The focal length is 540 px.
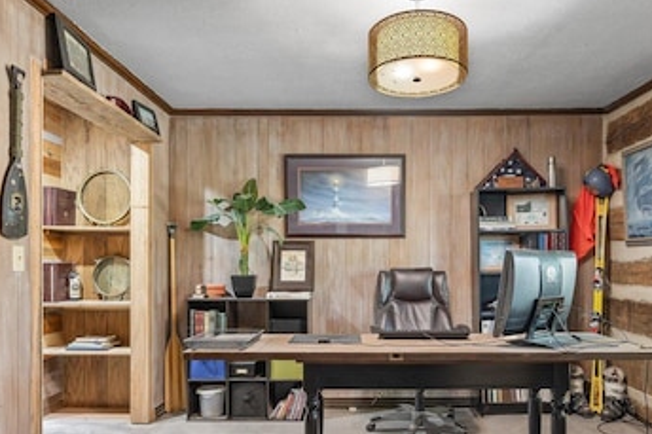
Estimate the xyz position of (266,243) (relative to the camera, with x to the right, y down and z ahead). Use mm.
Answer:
(-484, 239, 4502)

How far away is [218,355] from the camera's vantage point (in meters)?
2.27

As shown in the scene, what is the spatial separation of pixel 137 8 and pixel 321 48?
100 centimetres

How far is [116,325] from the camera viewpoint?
4.38m

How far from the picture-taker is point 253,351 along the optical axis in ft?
7.48

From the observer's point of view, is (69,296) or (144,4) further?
(69,296)

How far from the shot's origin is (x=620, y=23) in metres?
2.92

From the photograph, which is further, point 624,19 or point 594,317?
point 594,317

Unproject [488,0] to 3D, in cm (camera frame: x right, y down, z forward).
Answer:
(78, -102, 269)

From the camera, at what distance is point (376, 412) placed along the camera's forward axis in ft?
13.3

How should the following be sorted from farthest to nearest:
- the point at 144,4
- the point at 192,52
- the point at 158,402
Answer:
the point at 158,402 > the point at 192,52 > the point at 144,4

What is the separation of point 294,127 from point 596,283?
2.73 meters

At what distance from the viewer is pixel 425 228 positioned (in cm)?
444

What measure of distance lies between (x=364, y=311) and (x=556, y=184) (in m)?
1.87

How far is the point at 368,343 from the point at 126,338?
2.65 metres

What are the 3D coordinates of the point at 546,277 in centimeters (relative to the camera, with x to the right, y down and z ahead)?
(99, 28, 236)

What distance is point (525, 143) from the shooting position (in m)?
4.47

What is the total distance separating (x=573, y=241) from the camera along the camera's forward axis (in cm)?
429

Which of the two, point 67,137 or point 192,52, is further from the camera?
point 67,137

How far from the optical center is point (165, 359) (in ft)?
13.9

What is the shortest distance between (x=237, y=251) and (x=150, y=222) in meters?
0.76

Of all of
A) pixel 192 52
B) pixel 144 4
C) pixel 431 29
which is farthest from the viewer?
pixel 192 52

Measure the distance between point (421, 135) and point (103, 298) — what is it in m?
2.86
